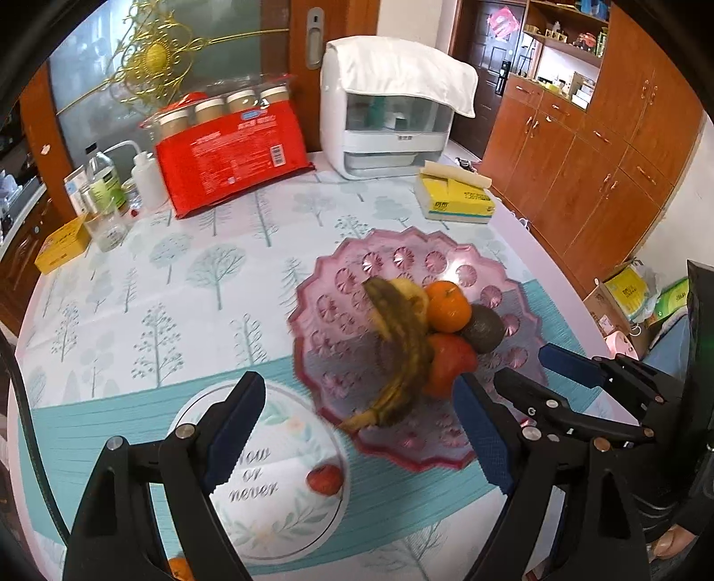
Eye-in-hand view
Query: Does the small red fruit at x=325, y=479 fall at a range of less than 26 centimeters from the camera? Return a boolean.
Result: True
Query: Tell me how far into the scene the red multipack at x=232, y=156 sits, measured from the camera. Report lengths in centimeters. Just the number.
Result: 40.3
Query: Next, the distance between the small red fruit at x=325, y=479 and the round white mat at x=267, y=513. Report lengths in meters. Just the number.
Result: 0.076
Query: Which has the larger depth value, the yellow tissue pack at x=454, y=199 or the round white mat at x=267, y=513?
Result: yellow tissue pack
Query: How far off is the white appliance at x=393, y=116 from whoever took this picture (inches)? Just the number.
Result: 16.3
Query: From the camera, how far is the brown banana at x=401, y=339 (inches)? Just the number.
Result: 9.3
